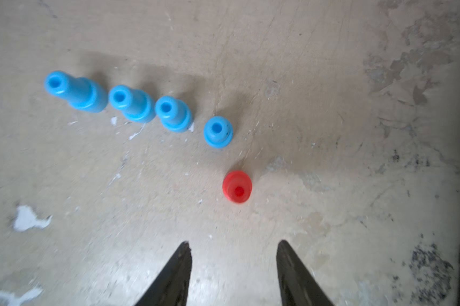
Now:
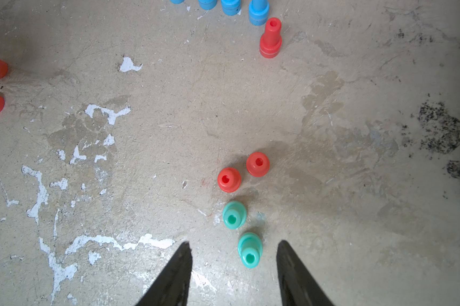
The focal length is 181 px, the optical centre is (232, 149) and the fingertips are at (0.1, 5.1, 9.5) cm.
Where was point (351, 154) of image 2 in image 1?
out of view
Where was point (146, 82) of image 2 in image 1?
[61, 245]
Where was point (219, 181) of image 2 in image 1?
out of view
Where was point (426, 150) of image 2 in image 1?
[416, 304]
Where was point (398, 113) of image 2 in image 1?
[389, 261]
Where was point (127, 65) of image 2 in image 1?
[25, 219]
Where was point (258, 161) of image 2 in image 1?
out of view
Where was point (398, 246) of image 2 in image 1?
out of view
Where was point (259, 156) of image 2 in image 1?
out of view
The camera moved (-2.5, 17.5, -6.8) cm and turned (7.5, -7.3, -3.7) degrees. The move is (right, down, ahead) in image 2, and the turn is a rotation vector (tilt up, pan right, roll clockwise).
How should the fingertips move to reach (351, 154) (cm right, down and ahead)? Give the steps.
Same point in image 1: out of view, so can't triangulate
Estimated depth ≈ 20.7 cm
Right of the camera = (x - centre x) · depth / focal length = (351 - 232) · 20.7 / 181 = 13.6 cm
Down from the camera = (y - centre y) · depth / focal length = (154 - 149) · 20.7 / 181 = 0.6 cm
From the fingertips = (right, down, depth) - fingertips = (13.6, 0.6, 20.7) - (0.1, 5.1, 9.5) = (13.5, -4.5, 11.2) cm
Between the fingers? no
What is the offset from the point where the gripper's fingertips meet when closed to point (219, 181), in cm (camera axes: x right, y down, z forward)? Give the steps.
Same point in image 1: out of view, so can't triangulate
Estimated depth ≈ 17.8 cm
Right of the camera ≈ -1.3 cm
Down from the camera ≈ 2.9 cm
From the fingertips = (right, down, depth) - fingertips = (-1.3, 2.9, 17.8) - (0.1, 5.1, 9.5) = (-1.4, -2.2, 8.3) cm
Between the fingers? no
